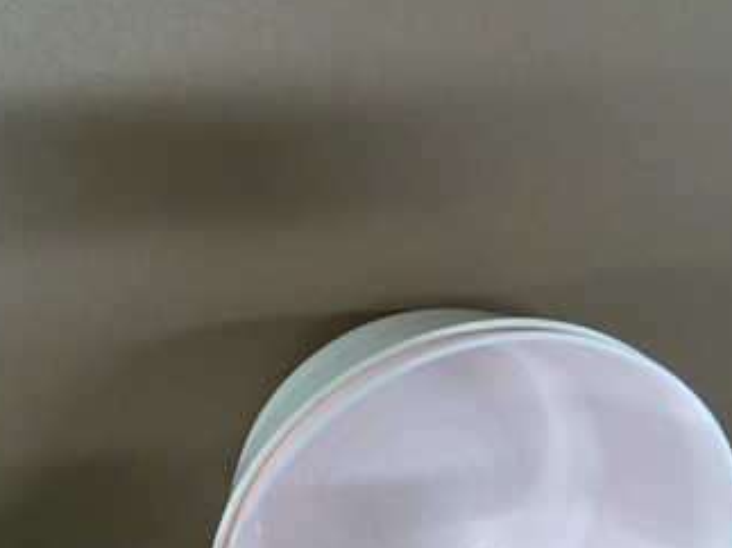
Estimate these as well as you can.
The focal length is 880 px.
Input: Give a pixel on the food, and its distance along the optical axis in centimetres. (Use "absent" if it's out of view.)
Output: absent
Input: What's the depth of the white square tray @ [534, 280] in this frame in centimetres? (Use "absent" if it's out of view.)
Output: absent
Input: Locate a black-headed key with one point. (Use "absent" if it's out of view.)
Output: absent
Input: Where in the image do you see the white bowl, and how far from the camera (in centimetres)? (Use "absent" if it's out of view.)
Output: [352, 367], 18.4 cm
